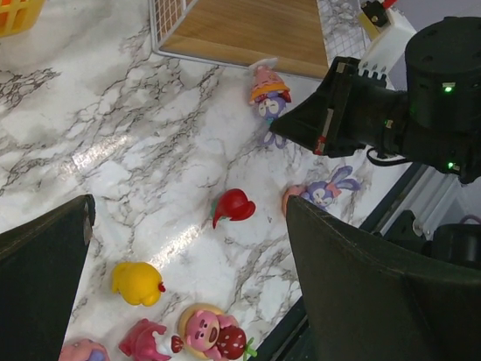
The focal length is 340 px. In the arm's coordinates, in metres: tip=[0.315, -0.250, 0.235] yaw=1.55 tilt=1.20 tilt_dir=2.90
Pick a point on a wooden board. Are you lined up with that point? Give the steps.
Wooden board: at (258, 13)
Going straight down, the gripper lands at: (87, 232)
Gap right in the image ≈ 0.205 m
Gap up in the image ≈ 0.311 m
Image right, in the arm's axes = (cos(yaw), sin(yaw)) = (cos(1.55), sin(1.55)) = (0.021, 1.000)
Image up, in the arm's axes = (-sin(yaw), cos(yaw)) = (-1.000, 0.021)
Move = gap right × image right + gap up × image up = 0.205 × (0.021, 1.000) + 0.311 × (-1.000, 0.021) = (-0.307, 0.212) m
New position = tip + move = (0.315, -0.250) + (-0.307, 0.212) = (0.008, -0.038) m
Distance to move = √((-0.307)² + 0.212²) = 0.373 m
Lined up (within 0.02 m)? 0.373 ≥ 0.02, so no
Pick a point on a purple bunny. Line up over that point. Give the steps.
Purple bunny: at (320, 193)
Going straight down, the gripper lands at: (87, 232)
Gap right in the image ≈ 0.275 m
Gap up in the image ≈ 0.055 m
Image right, in the arm's axes = (cos(yaw), sin(yaw)) = (cos(1.55), sin(1.55)) = (0.021, 1.000)
Image up, in the arm's axes = (-sin(yaw), cos(yaw)) = (-1.000, 0.021)
Move = gap right × image right + gap up × image up = 0.275 × (0.021, 1.000) + 0.055 × (-1.000, 0.021) = (-0.049, 0.276) m
New position = tip + move = (0.315, -0.250) + (-0.049, 0.276) = (0.266, 0.026) m
Distance to move = √((-0.049)² + 0.276²) = 0.280 m
Lined up before moving (within 0.02 m)? 0.280 ≥ 0.02, so no
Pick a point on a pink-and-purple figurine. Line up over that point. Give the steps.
Pink-and-purple figurine: at (269, 96)
Going straight down, the gripper lands at: (87, 232)
Gap right in the image ≈ 0.194 m
Gap up in the image ≈ 0.167 m
Image right, in the arm's axes = (cos(yaw), sin(yaw)) = (cos(1.55), sin(1.55)) = (0.021, 1.000)
Image up, in the arm's axes = (-sin(yaw), cos(yaw)) = (-1.000, 0.021)
Move = gap right × image right + gap up × image up = 0.194 × (0.021, 1.000) + 0.167 × (-1.000, 0.021) = (-0.163, 0.198) m
New position = tip + move = (0.315, -0.250) + (-0.163, 0.198) = (0.152, -0.052) m
Distance to move = √((-0.163)² + 0.198²) = 0.256 m
Lined up before moving (within 0.02 m)? 0.256 ≥ 0.02, so no
